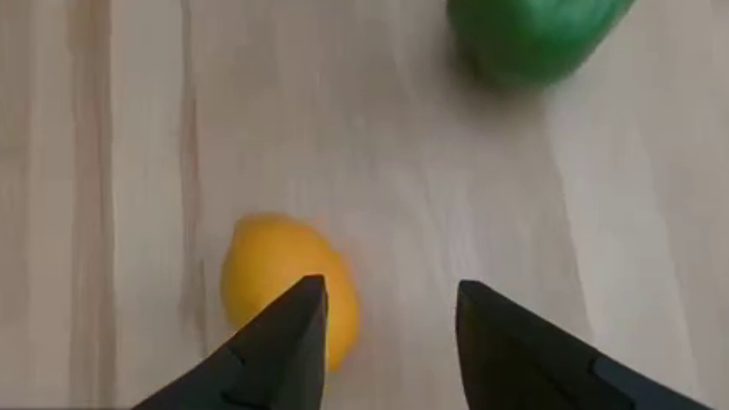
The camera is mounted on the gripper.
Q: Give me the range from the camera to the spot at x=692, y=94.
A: Estimated at 29.1 centimeters.
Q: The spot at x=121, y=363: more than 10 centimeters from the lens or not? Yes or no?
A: yes
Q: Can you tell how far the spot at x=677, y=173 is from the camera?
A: Estimated at 28.2 centimeters.
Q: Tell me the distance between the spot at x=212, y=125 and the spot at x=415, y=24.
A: I get 12.5 centimeters.
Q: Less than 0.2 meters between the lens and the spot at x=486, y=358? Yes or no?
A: yes
